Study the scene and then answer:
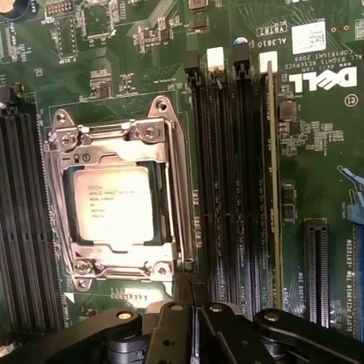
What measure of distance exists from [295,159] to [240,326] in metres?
0.08

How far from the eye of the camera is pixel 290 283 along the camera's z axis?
0.508 feet

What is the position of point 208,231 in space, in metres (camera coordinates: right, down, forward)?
(0.013, 0.024, 0.158)

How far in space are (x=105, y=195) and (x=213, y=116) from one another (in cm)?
6.6

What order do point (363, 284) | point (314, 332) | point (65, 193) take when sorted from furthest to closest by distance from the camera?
point (65, 193) → point (363, 284) → point (314, 332)

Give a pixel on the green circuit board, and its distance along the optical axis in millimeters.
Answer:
[309, 135], 144 millimeters

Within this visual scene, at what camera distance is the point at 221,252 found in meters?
0.16

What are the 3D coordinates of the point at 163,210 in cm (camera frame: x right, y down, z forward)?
(-0.9, 1.4, 15.8)

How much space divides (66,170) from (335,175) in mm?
130

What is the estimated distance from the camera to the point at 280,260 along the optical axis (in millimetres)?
154

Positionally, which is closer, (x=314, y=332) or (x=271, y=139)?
(x=314, y=332)

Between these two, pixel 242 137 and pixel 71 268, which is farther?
pixel 71 268

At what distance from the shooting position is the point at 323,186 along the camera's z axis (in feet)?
0.48

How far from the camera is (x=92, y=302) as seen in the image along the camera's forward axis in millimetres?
180

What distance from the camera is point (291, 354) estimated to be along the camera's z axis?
3.98 inches

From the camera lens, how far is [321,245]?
14.3cm

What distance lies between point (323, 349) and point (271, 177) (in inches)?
2.98

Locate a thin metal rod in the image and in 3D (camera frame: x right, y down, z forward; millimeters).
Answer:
(55, 186), at (-69, 2, 170)

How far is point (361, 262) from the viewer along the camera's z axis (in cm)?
14.1
